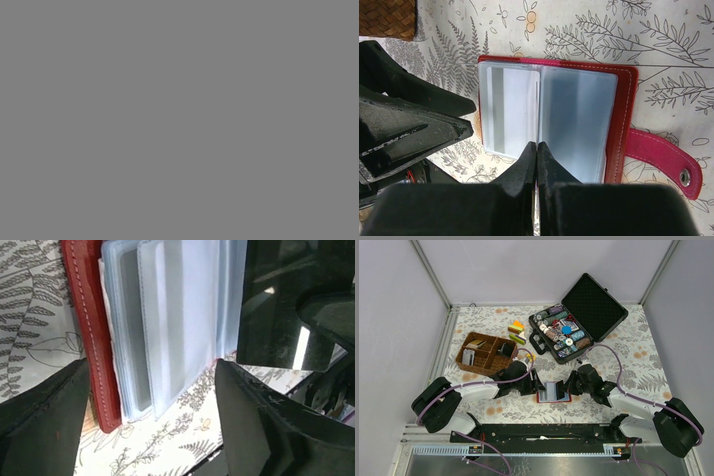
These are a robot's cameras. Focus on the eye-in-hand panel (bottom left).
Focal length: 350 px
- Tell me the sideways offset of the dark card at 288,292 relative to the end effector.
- Right 2.8 inches.
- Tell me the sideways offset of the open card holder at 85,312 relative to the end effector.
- Left 1.1 inches.
